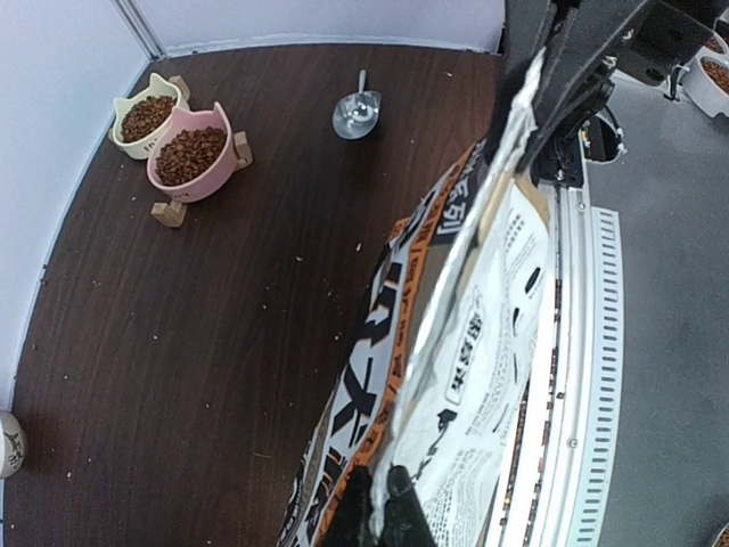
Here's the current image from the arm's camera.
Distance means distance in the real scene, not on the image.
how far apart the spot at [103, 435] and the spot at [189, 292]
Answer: about 22.8 cm
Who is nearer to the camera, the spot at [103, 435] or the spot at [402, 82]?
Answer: the spot at [103, 435]
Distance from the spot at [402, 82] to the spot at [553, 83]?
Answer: about 47.6 cm
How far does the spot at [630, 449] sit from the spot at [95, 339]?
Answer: about 67.3 cm
